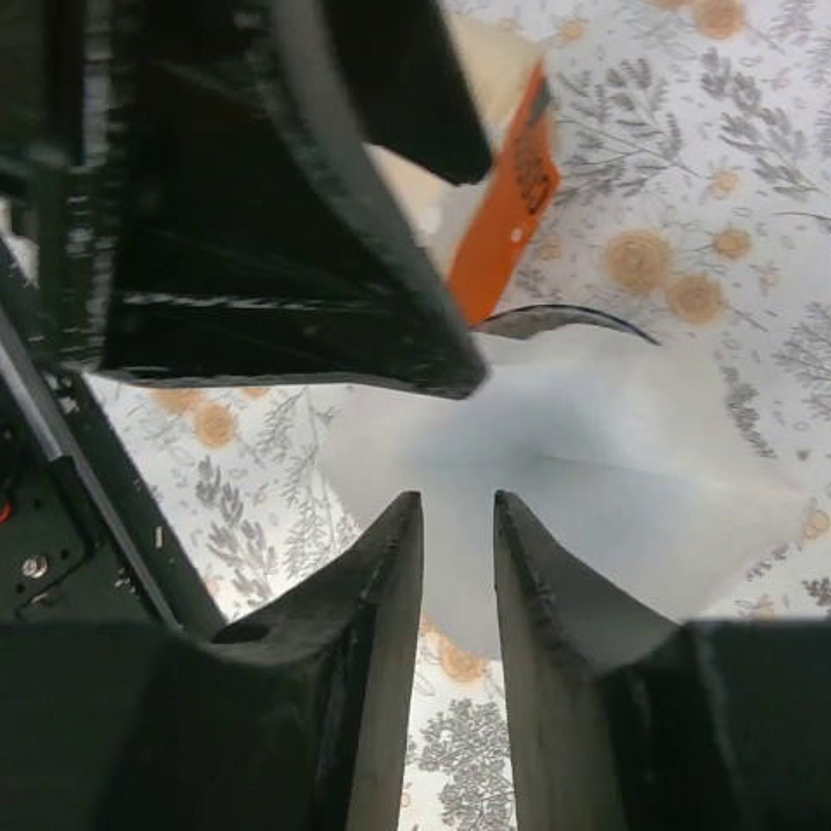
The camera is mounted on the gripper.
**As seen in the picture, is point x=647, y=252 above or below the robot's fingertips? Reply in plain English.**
In the picture, point x=647, y=252 is above the robot's fingertips.

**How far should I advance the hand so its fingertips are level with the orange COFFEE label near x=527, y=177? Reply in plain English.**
Along the gripper's pointing direction, the orange COFFEE label near x=527, y=177 lies ahead of the fingertips by 26.4 cm.

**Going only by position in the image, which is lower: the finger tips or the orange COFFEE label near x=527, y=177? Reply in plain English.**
The finger tips are lower in the image.

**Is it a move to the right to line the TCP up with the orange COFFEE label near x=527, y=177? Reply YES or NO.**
YES.

